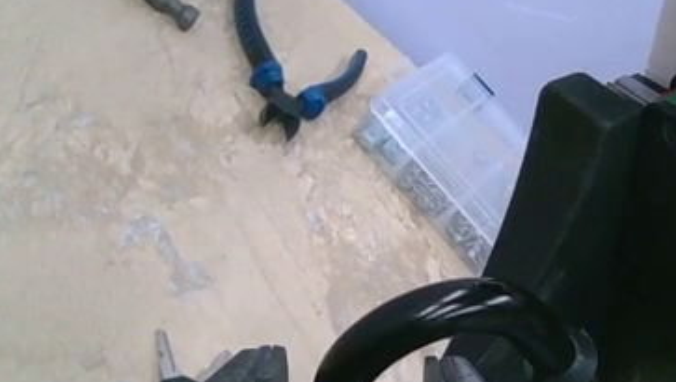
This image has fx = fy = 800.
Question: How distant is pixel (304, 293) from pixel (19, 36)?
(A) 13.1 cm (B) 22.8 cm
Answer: B

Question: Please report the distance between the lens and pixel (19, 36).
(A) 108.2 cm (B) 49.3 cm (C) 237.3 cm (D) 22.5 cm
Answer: B

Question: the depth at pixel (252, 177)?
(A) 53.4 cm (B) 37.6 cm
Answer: A

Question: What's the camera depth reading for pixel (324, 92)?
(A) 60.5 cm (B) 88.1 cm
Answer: A

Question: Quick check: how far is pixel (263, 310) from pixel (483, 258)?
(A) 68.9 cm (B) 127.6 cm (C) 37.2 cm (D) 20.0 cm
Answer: D

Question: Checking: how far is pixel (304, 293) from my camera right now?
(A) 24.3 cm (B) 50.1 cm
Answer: B

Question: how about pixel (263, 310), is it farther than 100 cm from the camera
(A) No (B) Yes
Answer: A

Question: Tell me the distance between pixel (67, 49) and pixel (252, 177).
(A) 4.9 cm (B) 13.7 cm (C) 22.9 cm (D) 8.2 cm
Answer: B

